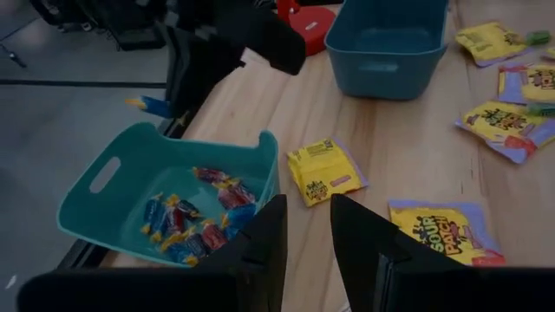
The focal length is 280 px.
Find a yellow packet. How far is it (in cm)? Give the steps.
Pixel: (325, 169)
Edge pixels: (295, 181), (351, 160)
Size in the image = √((351 - 295)² + (181 - 160)²) = 60 px
Real size ≈ 7.1 cm
Depth = focal length · real size / size in the image = 280 · 7.1 / 60 = 33.1 cm
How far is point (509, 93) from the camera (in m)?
0.342
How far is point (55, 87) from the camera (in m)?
2.475
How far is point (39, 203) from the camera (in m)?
1.596
